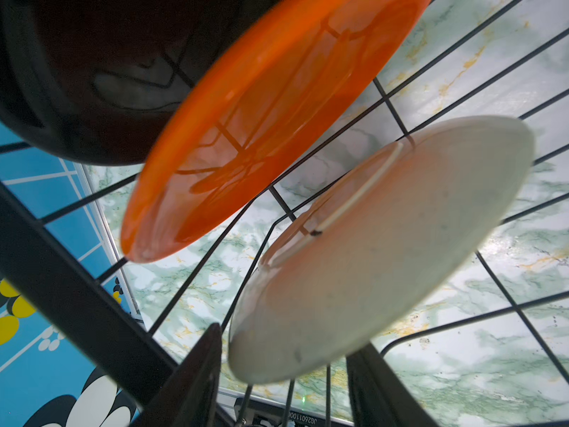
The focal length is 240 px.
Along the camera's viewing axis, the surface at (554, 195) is 17 centimetres out.
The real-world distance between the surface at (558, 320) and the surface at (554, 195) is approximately 11 centimetres.
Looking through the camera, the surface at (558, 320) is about 20 centimetres away.
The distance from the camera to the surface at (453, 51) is 14 centimetres.
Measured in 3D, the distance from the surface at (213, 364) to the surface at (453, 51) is 20 centimetres.
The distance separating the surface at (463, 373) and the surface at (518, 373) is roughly 4 centimetres.
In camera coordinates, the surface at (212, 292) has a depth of 29 centimetres.
